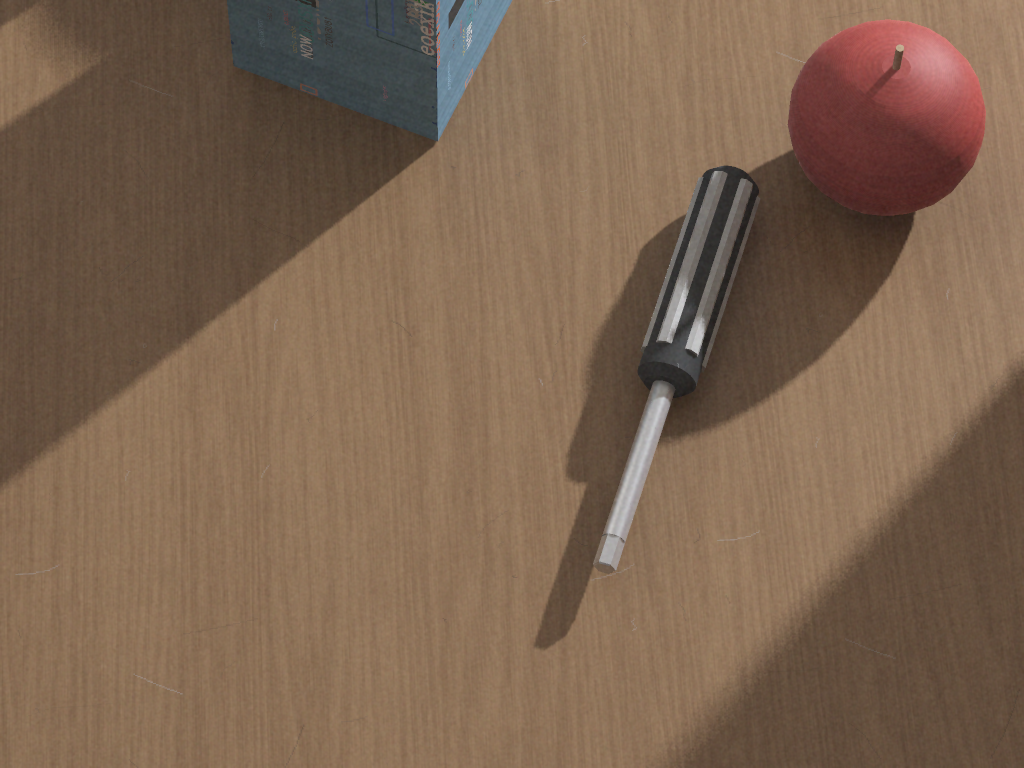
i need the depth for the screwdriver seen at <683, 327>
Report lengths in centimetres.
106 cm
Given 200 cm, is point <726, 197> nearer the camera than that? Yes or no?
yes
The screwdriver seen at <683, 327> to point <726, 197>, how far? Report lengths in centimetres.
5 cm
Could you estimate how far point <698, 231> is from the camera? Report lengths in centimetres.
107 cm
